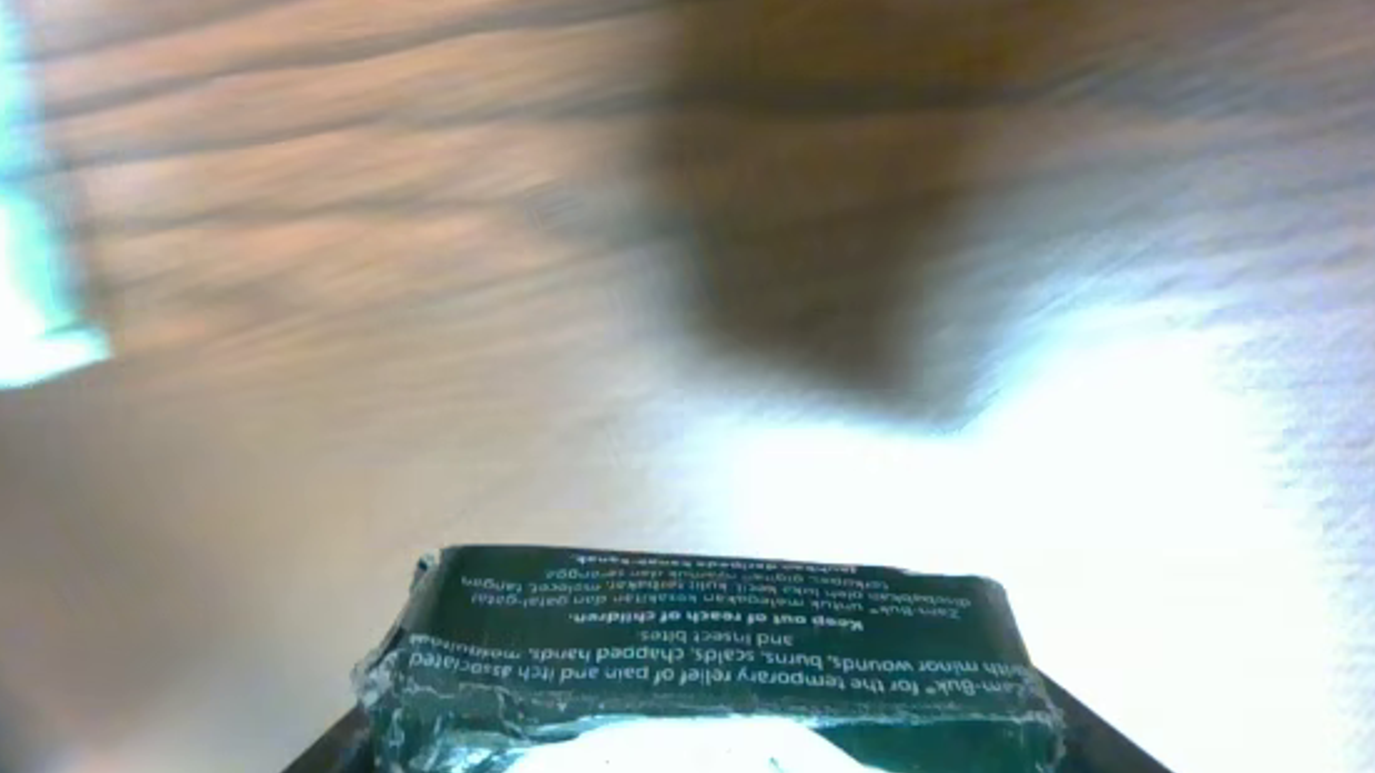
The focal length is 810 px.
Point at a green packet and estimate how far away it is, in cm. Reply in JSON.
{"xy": [665, 716], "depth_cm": 6.6}
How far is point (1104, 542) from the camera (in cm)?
14.0
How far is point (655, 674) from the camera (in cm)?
7.0
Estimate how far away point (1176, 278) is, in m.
0.113
